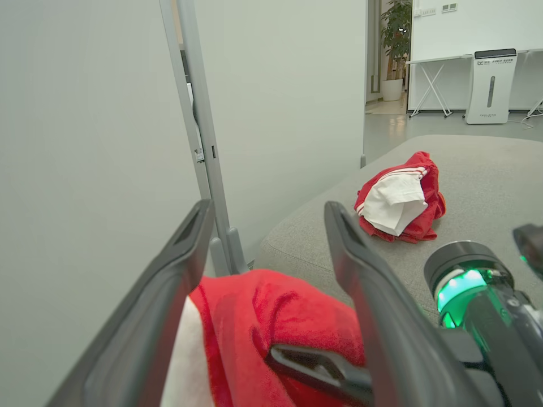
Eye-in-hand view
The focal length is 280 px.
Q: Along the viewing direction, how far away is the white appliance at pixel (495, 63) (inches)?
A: 100.2 in.
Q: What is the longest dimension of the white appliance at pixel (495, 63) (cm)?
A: 70.2 cm.
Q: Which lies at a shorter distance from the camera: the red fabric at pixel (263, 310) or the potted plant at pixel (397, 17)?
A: The red fabric.
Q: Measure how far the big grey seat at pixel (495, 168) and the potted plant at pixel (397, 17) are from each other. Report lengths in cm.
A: 450.5 cm.
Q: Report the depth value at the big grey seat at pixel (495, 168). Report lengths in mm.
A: 716 mm.
